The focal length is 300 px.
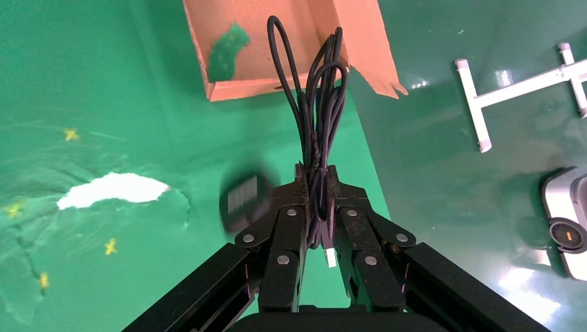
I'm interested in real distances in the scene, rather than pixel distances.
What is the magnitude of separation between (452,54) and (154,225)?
129.1cm

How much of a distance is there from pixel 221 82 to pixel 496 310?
26.6cm

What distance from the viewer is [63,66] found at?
0.313 metres

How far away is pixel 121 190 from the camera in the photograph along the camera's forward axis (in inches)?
12.48

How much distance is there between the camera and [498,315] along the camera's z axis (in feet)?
0.231

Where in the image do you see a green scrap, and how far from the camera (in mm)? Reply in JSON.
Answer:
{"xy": [225, 49], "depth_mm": 373}

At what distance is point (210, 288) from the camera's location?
79mm

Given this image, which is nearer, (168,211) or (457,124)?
(168,211)

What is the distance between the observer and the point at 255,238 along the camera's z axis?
10.0cm

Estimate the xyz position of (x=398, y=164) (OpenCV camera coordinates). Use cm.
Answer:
(36.3, -1.6, 106.4)

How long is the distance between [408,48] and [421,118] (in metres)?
0.272

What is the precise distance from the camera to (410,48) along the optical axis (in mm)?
1133

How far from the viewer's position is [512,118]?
4.238 feet

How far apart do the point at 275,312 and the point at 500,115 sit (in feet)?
4.933

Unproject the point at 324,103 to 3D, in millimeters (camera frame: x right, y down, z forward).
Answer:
(14, -32, 148)

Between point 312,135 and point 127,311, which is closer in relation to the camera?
point 312,135

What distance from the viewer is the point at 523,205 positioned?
1.253 m

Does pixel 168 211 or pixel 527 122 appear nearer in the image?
pixel 168 211
